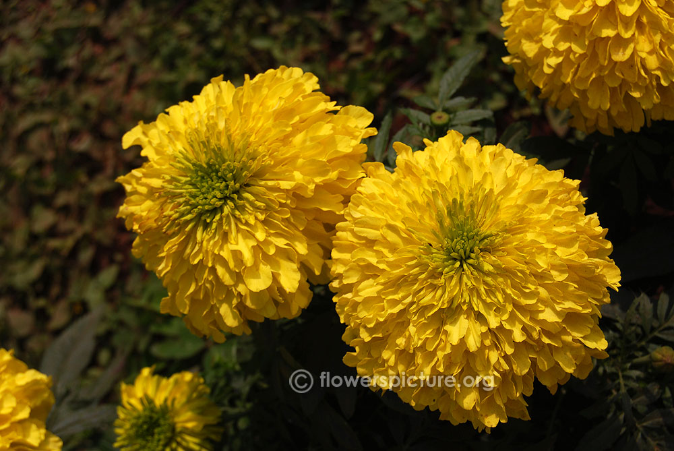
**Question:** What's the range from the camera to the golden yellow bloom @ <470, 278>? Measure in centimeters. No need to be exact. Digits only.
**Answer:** 24

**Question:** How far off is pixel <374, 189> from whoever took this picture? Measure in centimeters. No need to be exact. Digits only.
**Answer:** 25

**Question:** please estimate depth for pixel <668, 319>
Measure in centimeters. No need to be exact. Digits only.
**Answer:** 27

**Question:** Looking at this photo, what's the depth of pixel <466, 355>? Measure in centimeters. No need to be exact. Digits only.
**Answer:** 24

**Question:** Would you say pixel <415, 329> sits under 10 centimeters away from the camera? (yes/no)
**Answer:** No

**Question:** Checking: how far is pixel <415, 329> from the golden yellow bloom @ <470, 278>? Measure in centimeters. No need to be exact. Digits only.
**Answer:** 2

